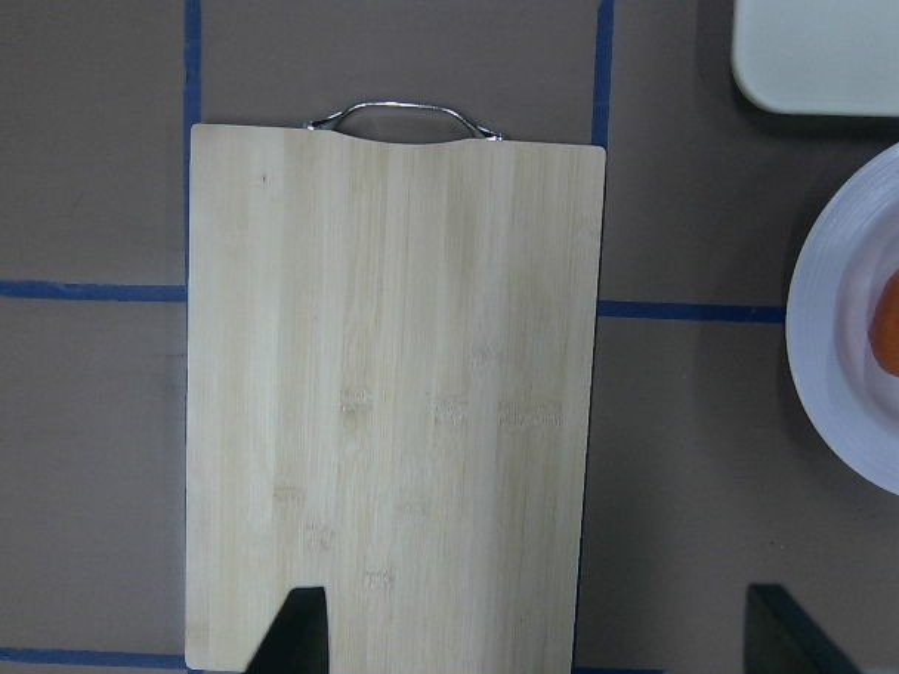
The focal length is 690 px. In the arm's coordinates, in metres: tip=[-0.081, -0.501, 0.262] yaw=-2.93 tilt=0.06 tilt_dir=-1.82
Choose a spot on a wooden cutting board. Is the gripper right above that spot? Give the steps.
Wooden cutting board: at (392, 306)
Spot straight below the gripper: (490, 424)
Offset right in the image ≈ -0.058 m
Offset up in the image ≈ 0.074 m
Image right, in the arm's axes = (cos(yaw), sin(yaw)) = (cos(-2.93), sin(-2.93)) = (-0.978, -0.210)
Image up, in the arm's axes = (-sin(yaw), cos(yaw)) = (0.210, -0.978)
Move = offset right × image right + offset up × image up = -0.058 × (-0.978, -0.210) + 0.074 × (0.210, -0.978) = (0.072, -0.060) m
Target = tip + move = (-0.081, -0.501) + (0.072, -0.060) = (-0.009, -0.561) m
Distance to move = √(0.072² + (-0.060)²) = 0.094 m
Lined up (within 0.02 m)? 0.094 ≥ 0.02, so no
